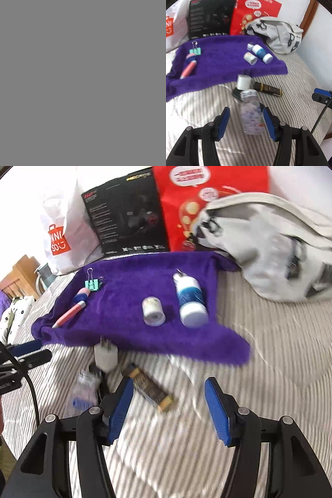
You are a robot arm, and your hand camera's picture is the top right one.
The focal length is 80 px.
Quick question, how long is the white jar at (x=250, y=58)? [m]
Approximately 0.045 metres.
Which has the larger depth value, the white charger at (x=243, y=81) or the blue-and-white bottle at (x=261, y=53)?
The blue-and-white bottle.
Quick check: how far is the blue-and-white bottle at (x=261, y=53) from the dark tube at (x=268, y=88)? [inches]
Approximately 4.9 inches.
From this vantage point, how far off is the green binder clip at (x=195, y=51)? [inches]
Approximately 8.0 inches.
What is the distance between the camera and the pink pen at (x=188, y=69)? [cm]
Approximately 15.8 centimetres.
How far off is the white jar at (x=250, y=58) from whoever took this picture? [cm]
Approximately 21.7 centimetres.
